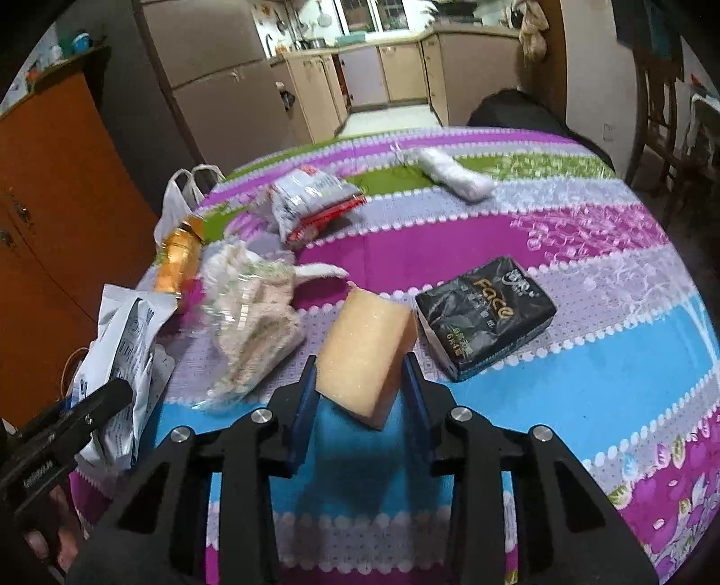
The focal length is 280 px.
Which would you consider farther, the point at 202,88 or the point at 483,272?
the point at 202,88

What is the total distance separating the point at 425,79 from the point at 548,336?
2.896 meters

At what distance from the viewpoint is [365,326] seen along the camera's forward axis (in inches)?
4.48

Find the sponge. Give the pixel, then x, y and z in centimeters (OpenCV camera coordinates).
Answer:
[364,355], at (0.1, 2.3, 10.7)

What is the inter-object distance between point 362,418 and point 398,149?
1.020 feet

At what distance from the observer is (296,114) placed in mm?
1326

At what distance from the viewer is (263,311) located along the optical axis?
0.442ft

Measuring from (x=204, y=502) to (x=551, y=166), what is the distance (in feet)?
1.229

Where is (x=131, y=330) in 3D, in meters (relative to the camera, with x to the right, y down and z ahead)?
(-0.152, 0.022, 0.133)

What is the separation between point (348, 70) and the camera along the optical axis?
2.118 metres

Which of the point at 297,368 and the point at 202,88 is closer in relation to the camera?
the point at 297,368

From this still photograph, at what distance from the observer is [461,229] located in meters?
0.190

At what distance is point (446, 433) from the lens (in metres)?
0.072

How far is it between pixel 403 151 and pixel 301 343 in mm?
259

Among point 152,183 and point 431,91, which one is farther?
point 431,91

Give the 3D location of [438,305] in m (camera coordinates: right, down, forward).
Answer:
(0.037, 0.004, 0.131)

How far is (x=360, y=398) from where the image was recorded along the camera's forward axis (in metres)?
0.101

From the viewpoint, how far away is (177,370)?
0.163 m
